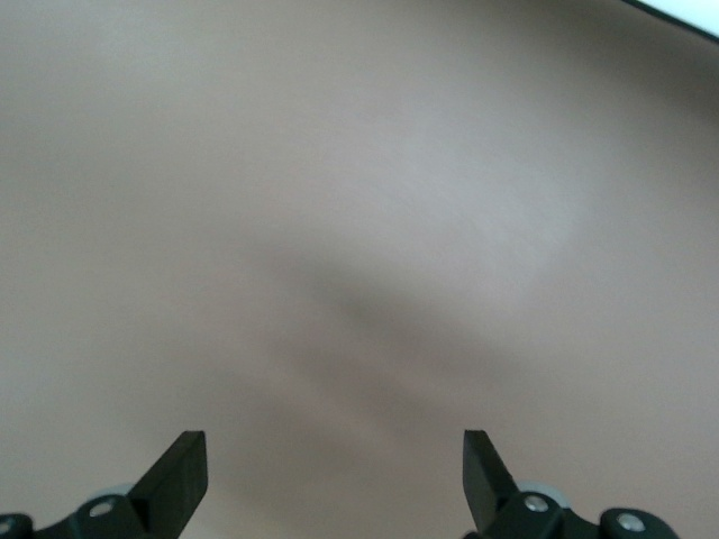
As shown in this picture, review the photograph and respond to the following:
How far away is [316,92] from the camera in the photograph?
41.4cm

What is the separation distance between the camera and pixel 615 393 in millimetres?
402

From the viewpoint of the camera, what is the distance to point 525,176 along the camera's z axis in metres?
0.396

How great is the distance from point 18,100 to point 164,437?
0.396 m

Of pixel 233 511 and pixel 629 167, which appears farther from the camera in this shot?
pixel 233 511

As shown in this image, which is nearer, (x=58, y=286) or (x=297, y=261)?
(x=297, y=261)

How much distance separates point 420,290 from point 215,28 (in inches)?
12.86

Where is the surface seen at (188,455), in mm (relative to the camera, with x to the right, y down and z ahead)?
(-56, 57, 137)

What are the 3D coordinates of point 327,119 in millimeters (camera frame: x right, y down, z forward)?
(-34, -148, 416)

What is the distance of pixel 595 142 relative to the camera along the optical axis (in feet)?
1.263

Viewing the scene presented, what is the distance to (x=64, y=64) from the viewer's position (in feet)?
1.483

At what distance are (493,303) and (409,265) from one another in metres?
0.087

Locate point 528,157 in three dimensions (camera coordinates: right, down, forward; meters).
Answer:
(0.151, -0.106, 0.394)

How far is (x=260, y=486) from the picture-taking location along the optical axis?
0.462m

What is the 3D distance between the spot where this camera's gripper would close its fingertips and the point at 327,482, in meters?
0.325

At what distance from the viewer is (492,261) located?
406mm

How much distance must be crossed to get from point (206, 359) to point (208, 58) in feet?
0.998

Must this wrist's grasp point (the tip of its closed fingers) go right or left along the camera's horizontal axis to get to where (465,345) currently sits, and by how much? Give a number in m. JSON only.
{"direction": "right", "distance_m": 0.108}

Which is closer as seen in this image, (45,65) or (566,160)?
(566,160)

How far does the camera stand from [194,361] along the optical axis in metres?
0.456

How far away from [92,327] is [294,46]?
1.198 ft

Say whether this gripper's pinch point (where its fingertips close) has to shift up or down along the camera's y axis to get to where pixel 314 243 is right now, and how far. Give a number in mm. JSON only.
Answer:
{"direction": "up", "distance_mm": 93}

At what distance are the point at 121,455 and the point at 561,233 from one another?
51.9 centimetres

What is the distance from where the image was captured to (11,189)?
1.554 ft

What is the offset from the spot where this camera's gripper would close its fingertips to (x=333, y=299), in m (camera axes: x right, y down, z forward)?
(-0.019, -0.038, 0.265)
